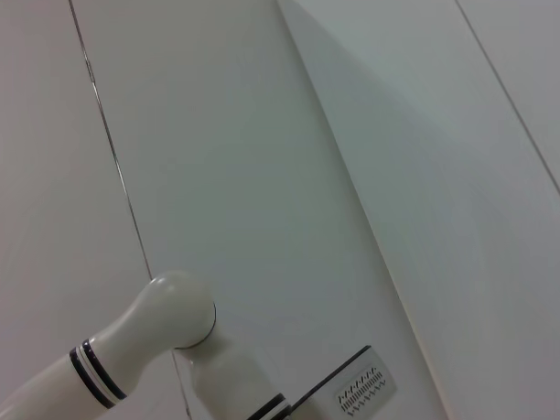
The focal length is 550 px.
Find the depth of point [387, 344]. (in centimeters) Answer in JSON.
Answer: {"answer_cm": 88.9}
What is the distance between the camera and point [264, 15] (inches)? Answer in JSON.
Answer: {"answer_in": 41.1}
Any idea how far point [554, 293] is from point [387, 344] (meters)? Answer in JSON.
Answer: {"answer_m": 0.309}
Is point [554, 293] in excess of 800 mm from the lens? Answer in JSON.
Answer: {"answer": false}
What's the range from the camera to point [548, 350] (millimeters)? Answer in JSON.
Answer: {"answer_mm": 666}
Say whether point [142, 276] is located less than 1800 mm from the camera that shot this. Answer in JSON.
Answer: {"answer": true}
